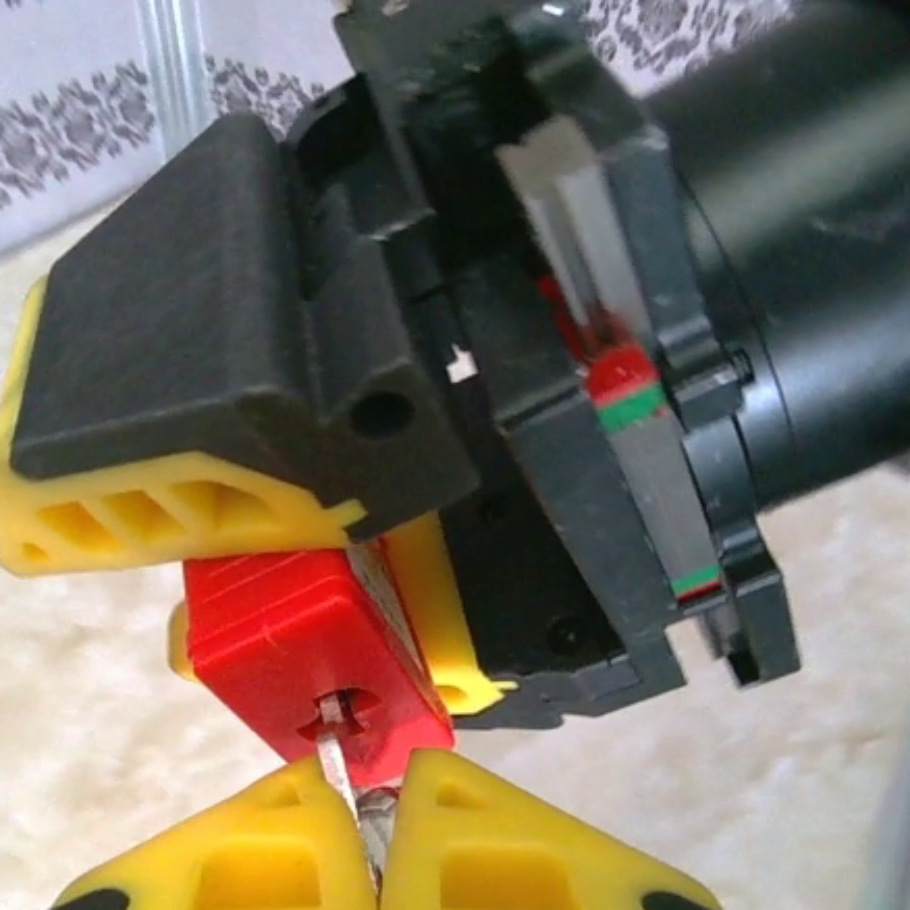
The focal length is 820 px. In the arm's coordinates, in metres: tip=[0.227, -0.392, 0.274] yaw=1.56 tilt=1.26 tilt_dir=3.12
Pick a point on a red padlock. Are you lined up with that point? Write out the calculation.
Red padlock: at (310, 634)
Going straight down, the gripper lands: below the image
Error right in the image: about -0.009 m
Error up in the image: about 0.012 m
Image right, in the arm's axes = (cos(yaw), sin(yaw)) = (cos(1.56), sin(1.56)) = (0.011, 1.000)
Image up, in the arm's axes = (-sin(yaw), cos(yaw)) = (-1.000, 0.011)
Move = error right * image right + error up * image up = -0.009 * (0.011, 1.000) + 0.012 * (-1.000, 0.011) = (-0.012, -0.009) m
Target = tip + move = (0.227, -0.392) + (-0.012, -0.009) = (0.215, -0.401) m
Length of the move = sqrt((-0.012)^2 + (-0.009)^2) = 0.015 m
Lined up (within 0.02 m)? 0.015 < 0.02, so yes
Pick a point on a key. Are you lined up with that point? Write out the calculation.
Key: at (337, 769)
Going straight down, the gripper lands: below the image
Error right in the image: about -0.006 m
Error up in the image: about 0.001 m
Image right, in the arm's axes = (cos(yaw), sin(yaw)) = (cos(1.56), sin(1.56)) = (0.011, 1.000)
Image up, in the arm's axes = (-sin(yaw), cos(yaw)) = (-1.000, 0.011)
Move = error right * image right + error up * image up = -0.006 * (0.011, 1.000) + 0.001 * (-1.000, 0.011) = (-0.001, -0.006) m
Target = tip + move = (0.227, -0.392) + (-0.001, -0.006) = (0.226, -0.398) m
Length of the move = sqrt((-0.001)^2 + (-0.006)^2) = 0.006 m
Lined up (within 0.02 m)? 0.006 < 0.02, so yes
